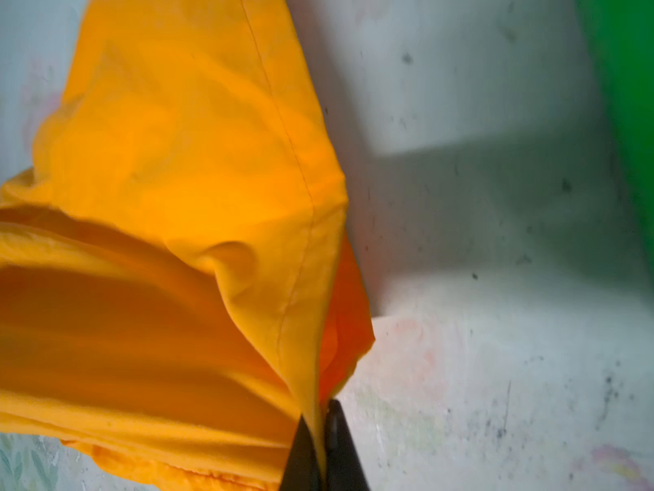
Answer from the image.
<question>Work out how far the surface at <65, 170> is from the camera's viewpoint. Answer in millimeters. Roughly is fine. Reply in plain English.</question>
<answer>Estimated at 214 mm.</answer>
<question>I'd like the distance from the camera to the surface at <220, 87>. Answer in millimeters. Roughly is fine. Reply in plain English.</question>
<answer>Somewhere near 161 mm.</answer>
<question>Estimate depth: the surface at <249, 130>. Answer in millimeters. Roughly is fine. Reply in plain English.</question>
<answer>158 mm.</answer>
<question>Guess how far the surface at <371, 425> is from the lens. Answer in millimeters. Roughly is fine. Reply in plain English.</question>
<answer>Around 158 mm.</answer>
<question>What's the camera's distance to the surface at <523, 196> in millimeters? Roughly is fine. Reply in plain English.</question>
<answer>Looks like 125 mm.</answer>
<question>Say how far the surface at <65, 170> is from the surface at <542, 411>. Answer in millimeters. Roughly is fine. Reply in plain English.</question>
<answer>It comes to 342 mm.</answer>
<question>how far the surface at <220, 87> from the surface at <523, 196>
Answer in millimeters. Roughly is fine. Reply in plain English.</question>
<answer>About 166 mm apart.</answer>
